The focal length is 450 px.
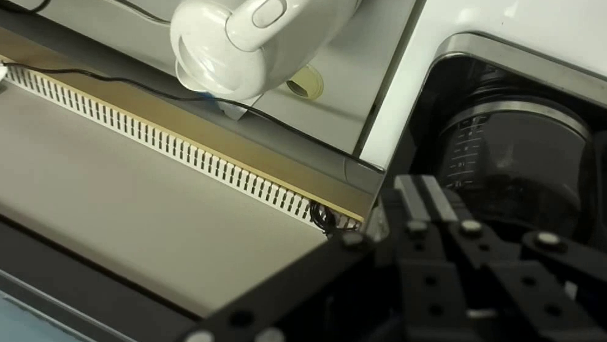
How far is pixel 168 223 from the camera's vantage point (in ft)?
2.201

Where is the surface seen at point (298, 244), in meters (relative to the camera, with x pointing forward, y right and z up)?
(0.665, -0.006, -0.108)

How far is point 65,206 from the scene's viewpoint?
67.5cm

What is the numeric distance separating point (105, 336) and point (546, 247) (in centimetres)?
57.2

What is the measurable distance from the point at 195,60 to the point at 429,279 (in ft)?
1.293

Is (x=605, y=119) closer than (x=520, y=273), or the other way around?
(x=520, y=273)

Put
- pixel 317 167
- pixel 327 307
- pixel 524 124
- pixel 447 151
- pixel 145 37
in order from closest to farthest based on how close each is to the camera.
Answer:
1. pixel 327 307
2. pixel 524 124
3. pixel 447 151
4. pixel 317 167
5. pixel 145 37

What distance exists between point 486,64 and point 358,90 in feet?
0.999

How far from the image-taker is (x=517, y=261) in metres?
0.105

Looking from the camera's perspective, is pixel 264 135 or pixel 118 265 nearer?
pixel 118 265

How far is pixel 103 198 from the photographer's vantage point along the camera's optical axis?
0.691 meters

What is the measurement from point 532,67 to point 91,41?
796 millimetres

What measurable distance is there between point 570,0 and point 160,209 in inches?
22.78

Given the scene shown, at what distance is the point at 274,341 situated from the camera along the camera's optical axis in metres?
0.089

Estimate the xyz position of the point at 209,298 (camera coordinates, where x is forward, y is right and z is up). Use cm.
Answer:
(60.6, -12.2, -16.7)

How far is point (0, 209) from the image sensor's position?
663 mm

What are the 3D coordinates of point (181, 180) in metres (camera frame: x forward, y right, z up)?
(0.724, -0.191, -0.014)

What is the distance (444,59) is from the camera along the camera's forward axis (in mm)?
379

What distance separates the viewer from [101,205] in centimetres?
68.0

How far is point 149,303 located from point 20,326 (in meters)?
0.181

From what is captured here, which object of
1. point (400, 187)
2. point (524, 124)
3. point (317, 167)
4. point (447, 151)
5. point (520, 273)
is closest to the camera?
point (520, 273)

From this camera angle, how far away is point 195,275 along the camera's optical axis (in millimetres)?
624

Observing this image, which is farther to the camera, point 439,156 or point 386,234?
point 439,156
